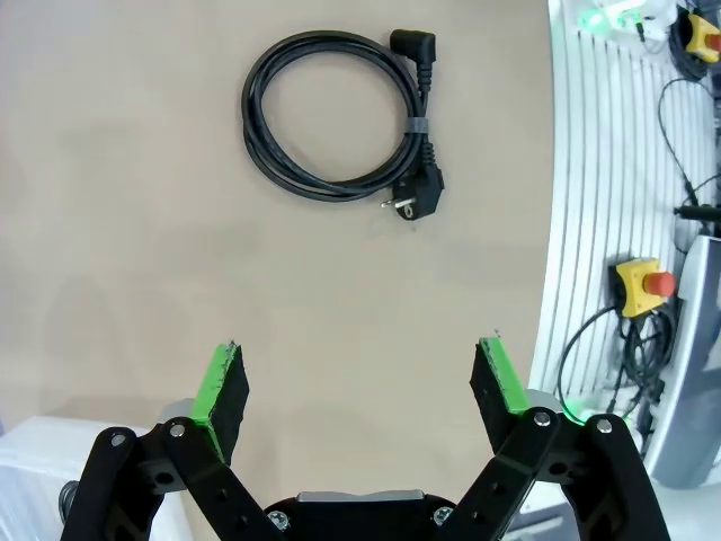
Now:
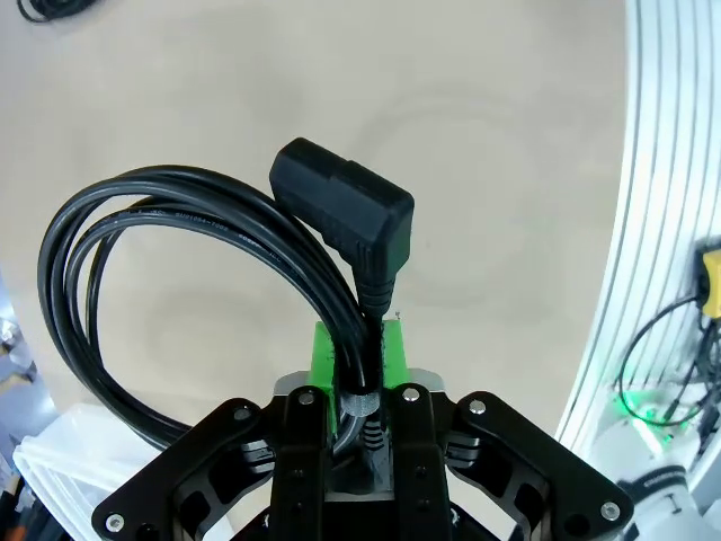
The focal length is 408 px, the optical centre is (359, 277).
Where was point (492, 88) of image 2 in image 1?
[461, 115]
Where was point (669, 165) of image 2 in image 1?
[580, 197]
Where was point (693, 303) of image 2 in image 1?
[612, 312]
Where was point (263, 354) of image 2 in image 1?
[262, 340]
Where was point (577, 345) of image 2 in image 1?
[532, 322]
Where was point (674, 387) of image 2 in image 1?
[607, 393]
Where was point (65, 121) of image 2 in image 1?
[96, 103]
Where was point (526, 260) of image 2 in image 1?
[488, 246]
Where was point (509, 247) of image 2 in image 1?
[475, 235]
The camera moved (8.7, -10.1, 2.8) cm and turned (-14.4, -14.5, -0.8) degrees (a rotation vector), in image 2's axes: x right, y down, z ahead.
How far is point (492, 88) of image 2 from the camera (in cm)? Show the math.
Same point in image 1: (461, 115)
Lens distortion: too large to triangulate
Estimated depth ≈ 23.5 cm
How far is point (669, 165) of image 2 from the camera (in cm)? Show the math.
Same point in image 1: (580, 197)
Lens distortion: too large to triangulate
Estimated depth ≈ 36.7 cm
